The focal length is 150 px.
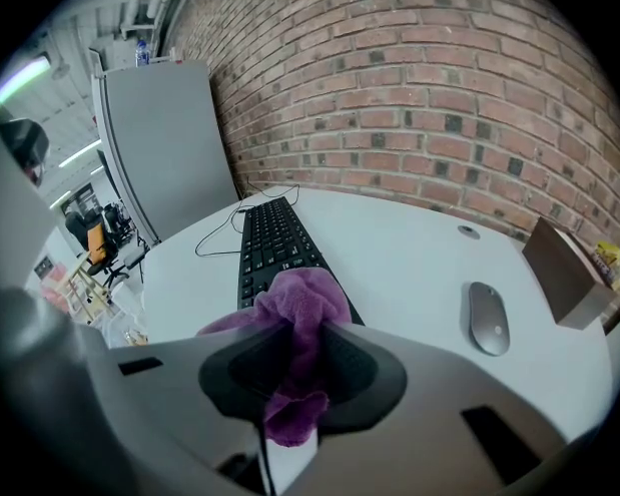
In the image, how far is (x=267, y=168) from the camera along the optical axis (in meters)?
0.667

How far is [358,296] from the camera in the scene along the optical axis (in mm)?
183

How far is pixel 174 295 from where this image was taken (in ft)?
0.686

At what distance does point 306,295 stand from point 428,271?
203 mm

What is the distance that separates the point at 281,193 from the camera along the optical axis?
0.567 metres

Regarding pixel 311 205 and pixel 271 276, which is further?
pixel 311 205

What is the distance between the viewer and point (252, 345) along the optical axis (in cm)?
6.6

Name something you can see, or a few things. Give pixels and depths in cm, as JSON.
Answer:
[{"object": "cloth", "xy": [296, 304], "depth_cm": 10.5}, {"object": "keyboard", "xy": [274, 243], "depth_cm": 25.3}]

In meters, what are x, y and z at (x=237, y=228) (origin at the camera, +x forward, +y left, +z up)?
(0.375, 0.191, 0.050)

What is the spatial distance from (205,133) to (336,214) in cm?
78.5

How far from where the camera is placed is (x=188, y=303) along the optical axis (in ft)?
0.642

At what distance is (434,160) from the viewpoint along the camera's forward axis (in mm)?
290

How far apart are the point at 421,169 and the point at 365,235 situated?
269mm

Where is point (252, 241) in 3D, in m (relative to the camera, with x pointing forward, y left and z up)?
(0.275, 0.108, 0.011)

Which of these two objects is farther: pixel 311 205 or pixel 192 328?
pixel 311 205

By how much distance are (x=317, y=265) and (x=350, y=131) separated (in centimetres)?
42.6

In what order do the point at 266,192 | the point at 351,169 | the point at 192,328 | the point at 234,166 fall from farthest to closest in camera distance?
the point at 234,166 > the point at 266,192 > the point at 351,169 > the point at 192,328

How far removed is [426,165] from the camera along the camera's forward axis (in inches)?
12.22
